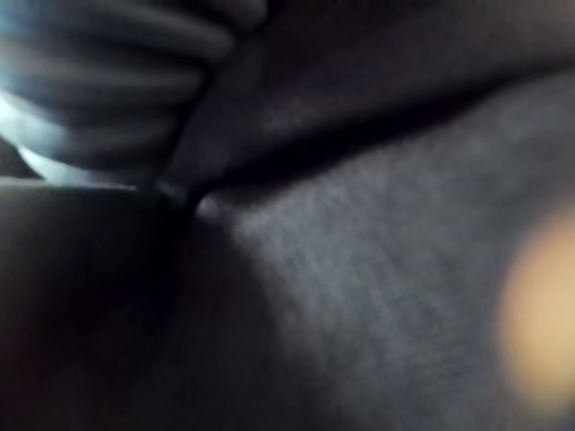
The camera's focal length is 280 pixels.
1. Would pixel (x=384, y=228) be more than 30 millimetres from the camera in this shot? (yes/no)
yes
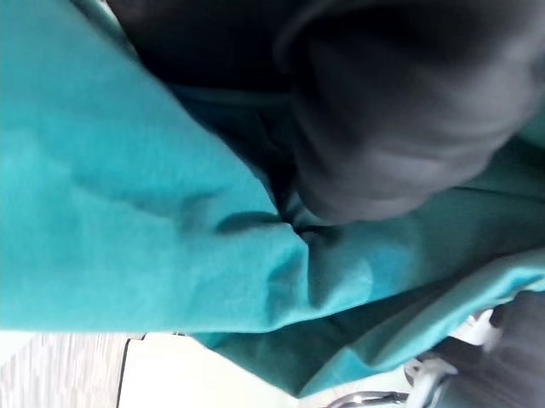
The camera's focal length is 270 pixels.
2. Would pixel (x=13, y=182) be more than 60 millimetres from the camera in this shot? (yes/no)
yes
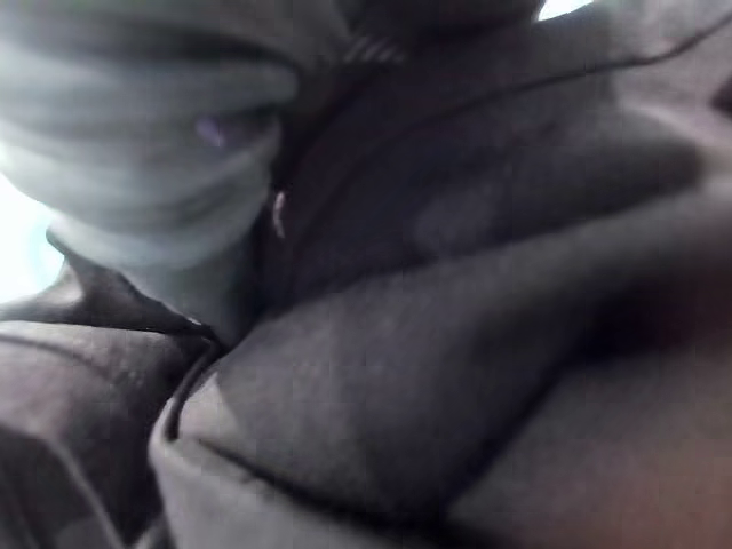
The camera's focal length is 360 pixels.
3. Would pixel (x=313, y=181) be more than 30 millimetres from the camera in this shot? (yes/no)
yes
